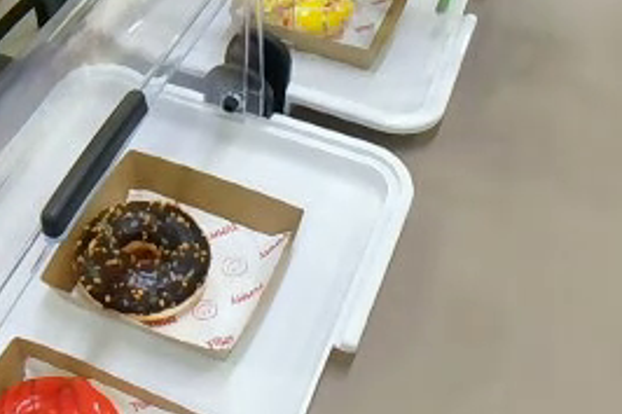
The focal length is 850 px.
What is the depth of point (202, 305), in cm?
57.3
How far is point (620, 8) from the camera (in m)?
0.852
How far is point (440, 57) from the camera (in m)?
0.738
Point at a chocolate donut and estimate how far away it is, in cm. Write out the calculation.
Pixel: (146, 256)
Endpoints: (78, 260), (209, 260)
Span in pixels = 209 - 78 = 131 px
True span ~ 9.0 cm
Depth = focal length * true span / span in pixels = 850 * 9.0 / 131 = 58.4 cm
